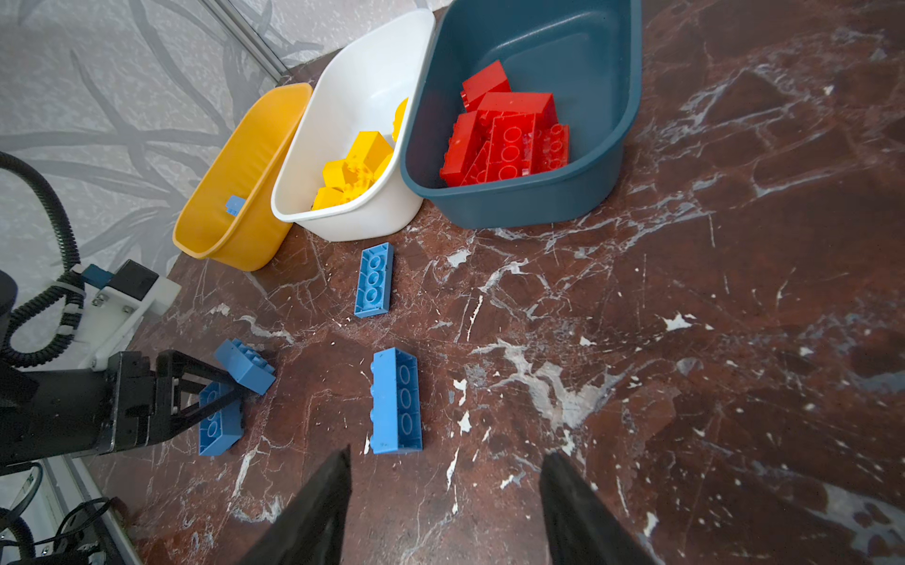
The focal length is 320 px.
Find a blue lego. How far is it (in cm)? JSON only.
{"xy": [394, 415], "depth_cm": 21.0}
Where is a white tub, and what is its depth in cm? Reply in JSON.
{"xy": [369, 79], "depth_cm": 42.0}
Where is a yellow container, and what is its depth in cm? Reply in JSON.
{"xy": [240, 242], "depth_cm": 36.2}
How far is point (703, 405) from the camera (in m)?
0.165
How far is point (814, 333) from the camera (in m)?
0.157
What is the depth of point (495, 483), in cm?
19.5
